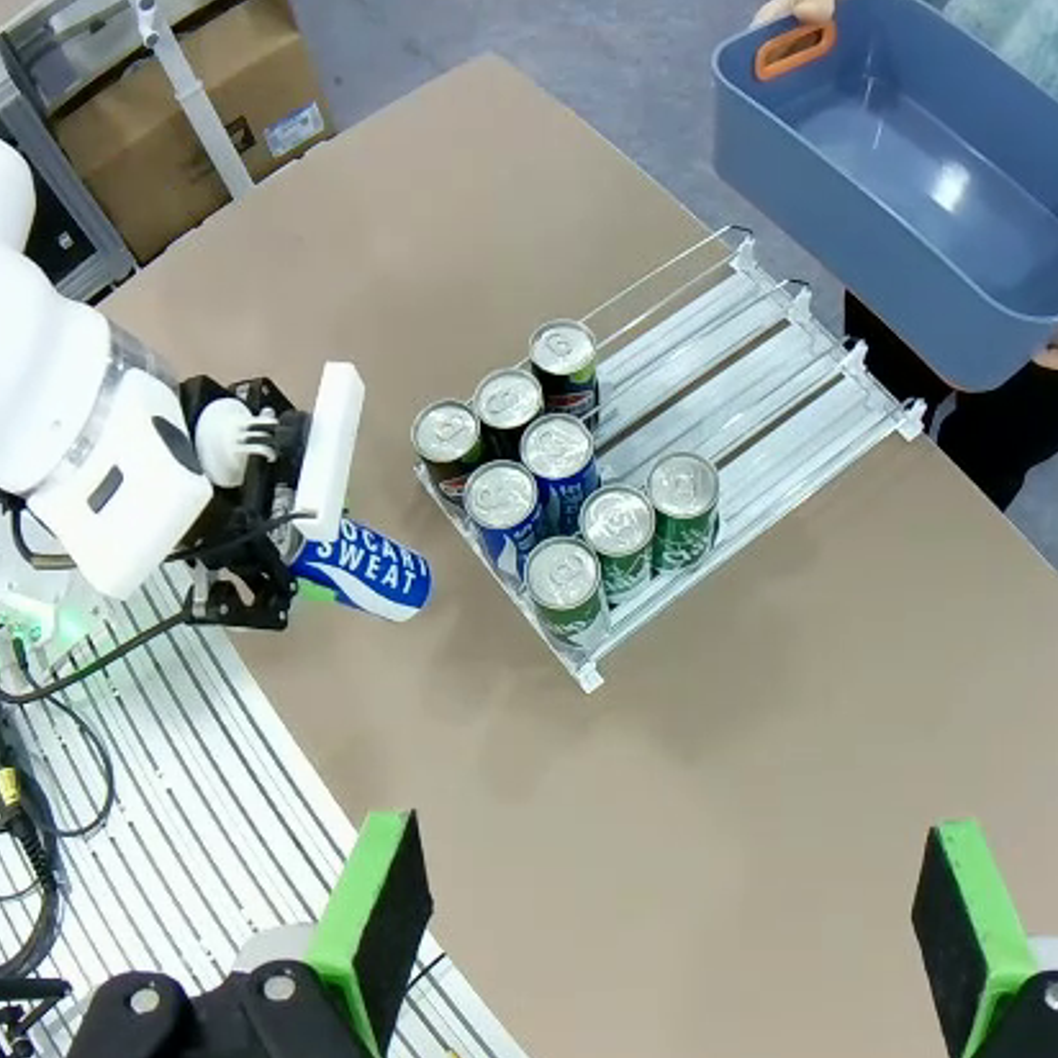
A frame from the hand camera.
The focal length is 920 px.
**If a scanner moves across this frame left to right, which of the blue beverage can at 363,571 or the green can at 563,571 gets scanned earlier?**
the blue beverage can

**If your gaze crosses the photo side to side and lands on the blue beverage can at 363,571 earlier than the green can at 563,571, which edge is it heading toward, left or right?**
right

